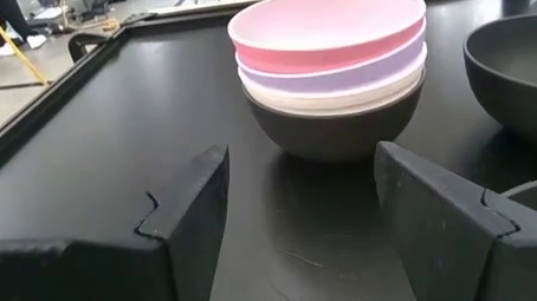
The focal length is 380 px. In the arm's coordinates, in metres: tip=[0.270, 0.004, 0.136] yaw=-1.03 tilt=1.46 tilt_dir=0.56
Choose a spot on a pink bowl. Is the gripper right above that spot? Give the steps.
Pink bowl: pixel (328, 24)
Going straight down, the gripper lands: below the image
Offset right in the image ≈ 0.036 m
Offset up in the image ≈ 0.252 m
Image right, in the arm's axes = (cos(yaw), sin(yaw)) = (cos(-1.03), sin(-1.03)) = (0.515, -0.857)
Image up, in the arm's axes = (-sin(yaw), cos(yaw)) = (0.857, 0.515)
Move = offset right × image right + offset up × image up = 0.036 × (0.515, -0.857) + 0.252 × (0.857, 0.515) = (0.235, 0.099) m
Goal = tip + move = (0.270, 0.004) + (0.235, 0.099) = (0.505, 0.103) m
Distance to move = √(0.235² + 0.099²) = 0.255 m
Lined up (within 0.02 m)? 0.255 ≥ 0.02, so no
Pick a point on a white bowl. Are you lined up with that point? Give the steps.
White bowl: pixel (331, 98)
Going straight down, the gripper lands: below the image
Offset right in the image ≈ 0.022 m
Offset up in the image ≈ 0.128 m
Image right, in the arm's axes = (cos(yaw), sin(yaw)) = (cos(-1.03), sin(-1.03)) = (0.515, -0.857)
Image up, in the arm's axes = (-sin(yaw), cos(yaw)) = (0.857, 0.515)
Move = offset right × image right + offset up × image up = 0.022 × (0.515, -0.857) + 0.128 × (0.857, 0.515) = (0.121, 0.047) m
Goal = tip + move = (0.270, 0.004) + (0.121, 0.047) = (0.391, 0.051) m
Distance to move = √(0.121² + 0.047²) = 0.130 m
Lined up (within 0.02 m)? 0.130 ≥ 0.02, so no
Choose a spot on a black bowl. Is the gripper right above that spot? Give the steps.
Black bowl: pixel (331, 130)
Going straight down, the gripper lands: below the image
Offset right in the image ≈ 0.020 m
Offset up in the image ≈ 0.128 m
Image right, in the arm's axes = (cos(yaw), sin(yaw)) = (cos(-1.03), sin(-1.03)) = (0.515, -0.857)
Image up, in the arm's axes = (-sin(yaw), cos(yaw)) = (0.857, 0.515)
Move = offset right × image right + offset up × image up = 0.020 × (0.515, -0.857) + 0.128 × (0.857, 0.515) = (0.120, 0.049) m
Goal = tip + move = (0.270, 0.004) + (0.120, 0.049) = (0.390, 0.053) m
Distance to move = √(0.120² + 0.049²) = 0.130 m
Lined up (within 0.02 m)? 0.130 ≥ 0.02, so no
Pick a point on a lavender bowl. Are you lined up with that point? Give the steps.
Lavender bowl: pixel (343, 71)
Going straight down, the gripper lands: below the image
Offset right in the image ≈ 0.030 m
Offset up in the image ≈ 0.130 m
Image right, in the arm's axes = (cos(yaw), sin(yaw)) = (cos(-1.03), sin(-1.03)) = (0.515, -0.857)
Image up, in the arm's axes = (-sin(yaw), cos(yaw)) = (0.857, 0.515)
Move = offset right × image right + offset up × image up = 0.030 × (0.515, -0.857) + 0.130 × (0.857, 0.515) = (0.127, 0.041) m
Goal = tip + move = (0.270, 0.004) + (0.127, 0.041) = (0.397, 0.045) m
Distance to move = √(0.127² + 0.041²) = 0.133 m
Lined up (within 0.02 m)? 0.133 ≥ 0.02, so no
